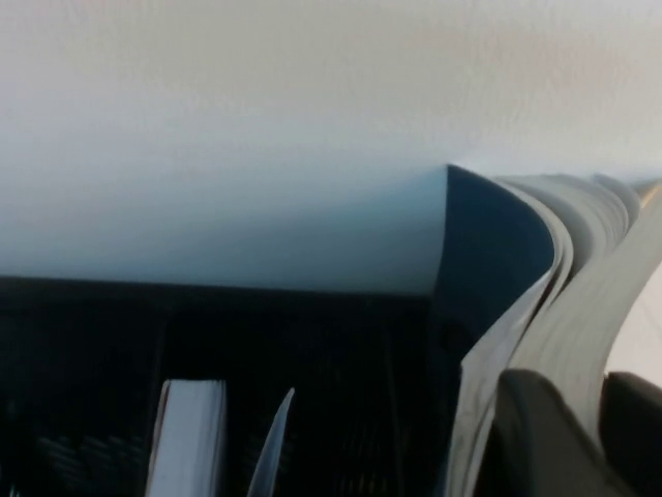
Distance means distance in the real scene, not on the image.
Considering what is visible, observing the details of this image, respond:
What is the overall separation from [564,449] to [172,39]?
0.146 metres

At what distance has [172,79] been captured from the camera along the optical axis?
185 mm

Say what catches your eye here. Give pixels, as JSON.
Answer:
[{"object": "stand", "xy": [311, 374]}]

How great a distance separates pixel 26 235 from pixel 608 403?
20.5 centimetres

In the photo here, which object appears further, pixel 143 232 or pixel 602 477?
pixel 143 232

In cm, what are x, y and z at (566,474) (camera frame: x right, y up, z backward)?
(2.9, -2.7, -7.7)

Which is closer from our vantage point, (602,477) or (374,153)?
(602,477)

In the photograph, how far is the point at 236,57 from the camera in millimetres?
180

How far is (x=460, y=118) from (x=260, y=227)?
0.080 metres

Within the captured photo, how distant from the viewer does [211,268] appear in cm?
24.5

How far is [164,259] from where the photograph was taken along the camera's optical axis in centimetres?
24.2

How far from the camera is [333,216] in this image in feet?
0.738

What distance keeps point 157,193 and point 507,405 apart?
0.508 feet

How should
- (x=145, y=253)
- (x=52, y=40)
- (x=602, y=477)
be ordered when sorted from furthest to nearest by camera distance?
(x=145, y=253)
(x=52, y=40)
(x=602, y=477)

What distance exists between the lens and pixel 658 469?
0.308ft

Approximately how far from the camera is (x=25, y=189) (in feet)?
0.711

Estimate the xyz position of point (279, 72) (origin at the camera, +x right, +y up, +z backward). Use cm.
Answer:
(-1.4, 5.4, -18.4)

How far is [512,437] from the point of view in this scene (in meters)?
0.097
